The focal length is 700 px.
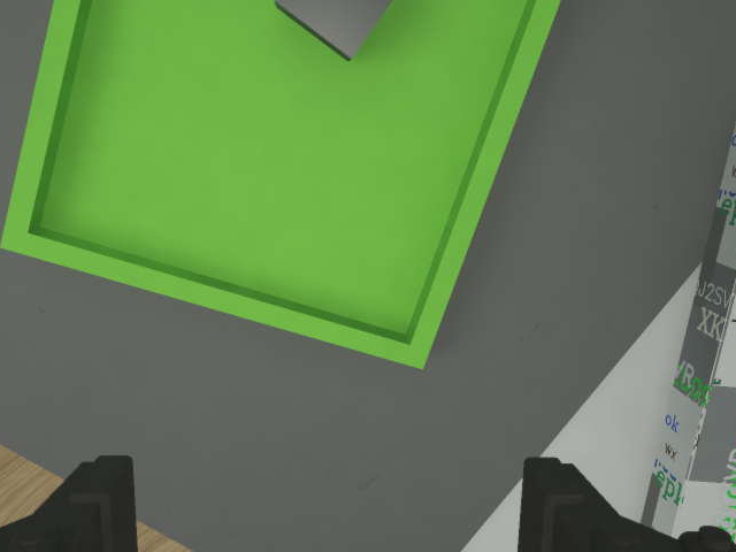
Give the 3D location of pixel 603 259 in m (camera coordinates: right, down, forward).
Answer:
(0.084, -0.006, 0.250)

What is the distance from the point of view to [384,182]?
23.3 cm

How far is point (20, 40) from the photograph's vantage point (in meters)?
0.214

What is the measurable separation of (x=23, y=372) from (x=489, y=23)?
7.75 inches

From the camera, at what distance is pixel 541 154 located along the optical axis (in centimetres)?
23.9

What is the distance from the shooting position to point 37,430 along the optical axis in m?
0.246

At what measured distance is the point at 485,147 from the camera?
22.2 centimetres

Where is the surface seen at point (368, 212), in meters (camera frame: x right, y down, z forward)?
(0.000, -0.022, 0.235)

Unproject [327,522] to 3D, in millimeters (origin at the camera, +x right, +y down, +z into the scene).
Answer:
(-16, 95, 266)

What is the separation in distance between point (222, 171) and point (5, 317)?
0.091 metres

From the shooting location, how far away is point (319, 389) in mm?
252

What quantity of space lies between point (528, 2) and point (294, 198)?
9.7 centimetres

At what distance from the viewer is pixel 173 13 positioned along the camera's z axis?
214 mm

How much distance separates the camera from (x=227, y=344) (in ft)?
0.804

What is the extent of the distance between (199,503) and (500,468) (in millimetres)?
115

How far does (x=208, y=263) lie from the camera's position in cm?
23.4
